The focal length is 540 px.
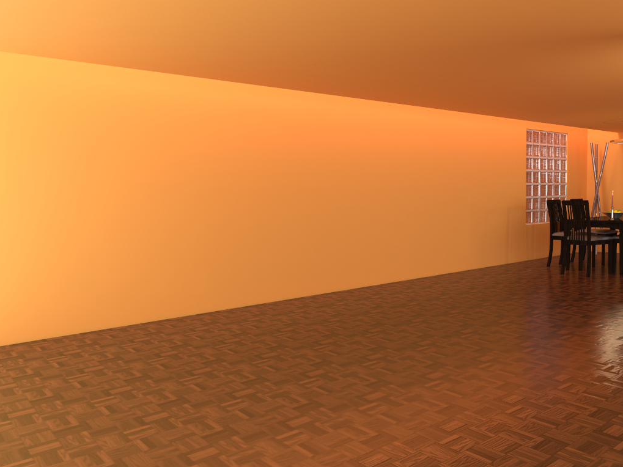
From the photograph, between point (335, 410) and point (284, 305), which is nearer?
point (335, 410)

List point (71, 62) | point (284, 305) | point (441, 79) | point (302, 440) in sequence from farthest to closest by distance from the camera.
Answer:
point (284, 305) > point (441, 79) > point (71, 62) > point (302, 440)

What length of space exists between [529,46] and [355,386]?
2.12 meters

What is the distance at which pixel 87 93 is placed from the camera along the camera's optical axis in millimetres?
3638

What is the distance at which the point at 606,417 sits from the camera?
2.14 metres

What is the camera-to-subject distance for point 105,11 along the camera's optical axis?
236 cm

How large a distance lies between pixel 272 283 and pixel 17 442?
2.75 m

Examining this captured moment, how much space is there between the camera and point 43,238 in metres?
3.51

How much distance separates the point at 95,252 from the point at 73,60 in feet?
4.16

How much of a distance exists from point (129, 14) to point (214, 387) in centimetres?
174

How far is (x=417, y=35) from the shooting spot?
2817 millimetres

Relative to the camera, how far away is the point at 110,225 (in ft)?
12.4

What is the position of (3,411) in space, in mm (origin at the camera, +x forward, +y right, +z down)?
(2323, -1318, 761)

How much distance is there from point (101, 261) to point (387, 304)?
7.26 feet

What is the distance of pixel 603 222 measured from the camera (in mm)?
5821

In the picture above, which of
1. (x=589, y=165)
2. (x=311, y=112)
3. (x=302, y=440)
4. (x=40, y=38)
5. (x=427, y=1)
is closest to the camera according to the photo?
(x=302, y=440)

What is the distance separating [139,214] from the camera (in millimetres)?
3892

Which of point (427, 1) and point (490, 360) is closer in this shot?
point (427, 1)

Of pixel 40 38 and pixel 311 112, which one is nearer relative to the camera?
pixel 40 38

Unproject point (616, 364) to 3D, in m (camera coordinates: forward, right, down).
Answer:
(2.79, 1.57, 0.67)

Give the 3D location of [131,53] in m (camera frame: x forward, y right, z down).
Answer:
(3.04, -1.01, -1.01)

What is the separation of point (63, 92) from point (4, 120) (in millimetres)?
406

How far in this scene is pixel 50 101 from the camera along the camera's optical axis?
11.5 feet
